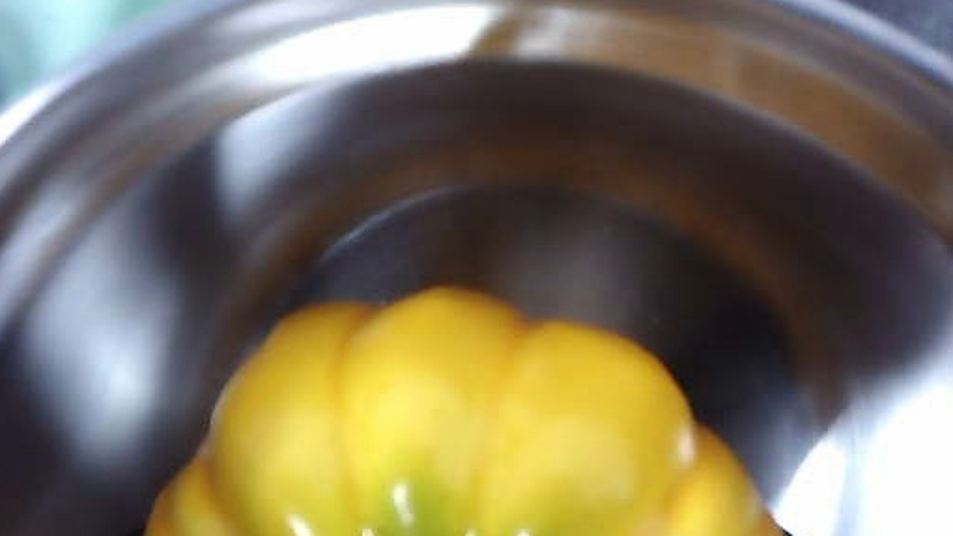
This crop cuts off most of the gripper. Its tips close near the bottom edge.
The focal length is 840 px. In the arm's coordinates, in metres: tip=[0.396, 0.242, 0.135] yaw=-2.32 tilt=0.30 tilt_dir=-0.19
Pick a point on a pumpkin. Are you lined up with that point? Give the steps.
Pumpkin: at (468, 521)
Spot straight below the gripper: (460, 533)
Gap right in the image: about 0.007 m
Gap up in the image: about 0.016 m
Image right, in the arm's axes = (cos(yaw), sin(yaw)) = (cos(-2.32), sin(-2.32)) = (-0.681, -0.732)
Image up, in the arm's axes = (-sin(yaw), cos(yaw)) = (0.732, -0.681)
Move = gap right * image right + gap up * image up = 0.007 * (-0.681, -0.732) + 0.016 * (0.732, -0.681) = (0.007, -0.016) m
New position = tip + move = (0.396, 0.242) + (0.007, -0.016) = (0.403, 0.226) m
Distance to move = sqrt(0.007^2 + (-0.016)^2) = 0.017 m
Lined up (within 0.02 m)? 0.017 < 0.02, so yes
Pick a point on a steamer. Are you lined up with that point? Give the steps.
Steamer: at (458, 112)
Spot straight below the gripper: (460, 533)
Gap right in the image: about -0.003 m
Gap up in the image: about 0.062 m
Image right, in the arm's axes = (cos(yaw), sin(yaw)) = (cos(-2.32), sin(-2.32)) = (-0.681, -0.732)
Image up, in the arm's axes = (-sin(yaw), cos(yaw)) = (0.732, -0.681)
Move = gap right * image right + gap up * image up = -0.003 * (-0.681, -0.732) + 0.062 * (0.732, -0.681) = (0.047, -0.040) m
New position = tip + move = (0.396, 0.242) + (0.047, -0.040) = (0.443, 0.202) m
Distance to move = sqrt(0.047^2 + (-0.040)^2) = 0.062 m
Lined up (within 0.02 m)? 0.062 >= 0.02, so no
